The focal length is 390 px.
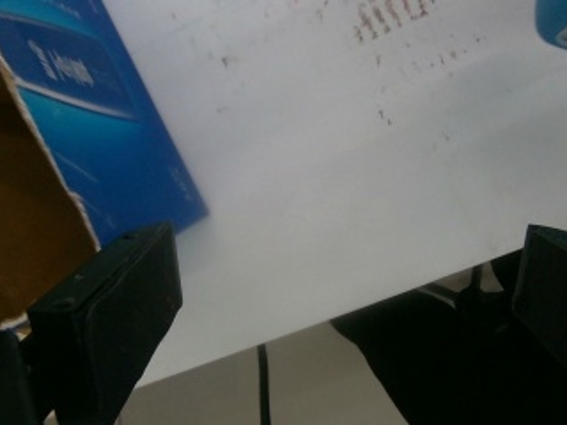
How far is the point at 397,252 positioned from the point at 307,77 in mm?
180

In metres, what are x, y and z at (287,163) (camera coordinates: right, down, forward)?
(0.005, -0.044, 0.352)

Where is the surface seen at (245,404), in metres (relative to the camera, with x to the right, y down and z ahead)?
(-0.117, 0.598, 1.200)

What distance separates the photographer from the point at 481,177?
1.095ft

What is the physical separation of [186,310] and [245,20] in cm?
27.9

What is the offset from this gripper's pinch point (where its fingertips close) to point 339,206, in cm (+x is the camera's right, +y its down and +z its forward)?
(3.5, -1.3, 24.2)

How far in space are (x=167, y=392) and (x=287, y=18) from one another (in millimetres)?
1204

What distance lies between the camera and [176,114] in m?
0.354

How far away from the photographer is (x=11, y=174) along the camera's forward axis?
0.972 feet

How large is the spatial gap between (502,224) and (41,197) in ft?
1.287

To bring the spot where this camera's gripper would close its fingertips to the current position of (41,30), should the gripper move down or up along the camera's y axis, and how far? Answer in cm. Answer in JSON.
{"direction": "up", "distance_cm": 11.6}

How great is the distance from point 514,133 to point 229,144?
25.3cm

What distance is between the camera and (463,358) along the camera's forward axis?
0.493 m

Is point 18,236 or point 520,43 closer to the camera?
point 18,236

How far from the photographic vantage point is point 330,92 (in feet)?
1.099

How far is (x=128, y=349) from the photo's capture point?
0.244ft

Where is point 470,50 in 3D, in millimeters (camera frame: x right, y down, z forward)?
(158, -137, 314)

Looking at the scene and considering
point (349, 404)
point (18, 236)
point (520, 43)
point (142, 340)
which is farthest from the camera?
point (349, 404)

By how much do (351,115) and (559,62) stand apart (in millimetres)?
179

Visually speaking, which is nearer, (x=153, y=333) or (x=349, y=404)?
(x=153, y=333)

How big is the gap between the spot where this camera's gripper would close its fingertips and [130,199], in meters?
0.182

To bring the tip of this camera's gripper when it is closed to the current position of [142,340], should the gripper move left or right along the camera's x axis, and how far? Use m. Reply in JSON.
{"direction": "left", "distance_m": 0.045}

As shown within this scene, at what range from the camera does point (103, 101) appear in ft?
0.891

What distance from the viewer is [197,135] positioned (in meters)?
0.356

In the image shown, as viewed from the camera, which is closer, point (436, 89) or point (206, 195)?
point (436, 89)

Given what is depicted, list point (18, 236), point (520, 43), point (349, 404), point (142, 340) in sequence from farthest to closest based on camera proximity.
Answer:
point (349, 404) > point (520, 43) > point (18, 236) > point (142, 340)

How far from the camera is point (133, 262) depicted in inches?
3.02
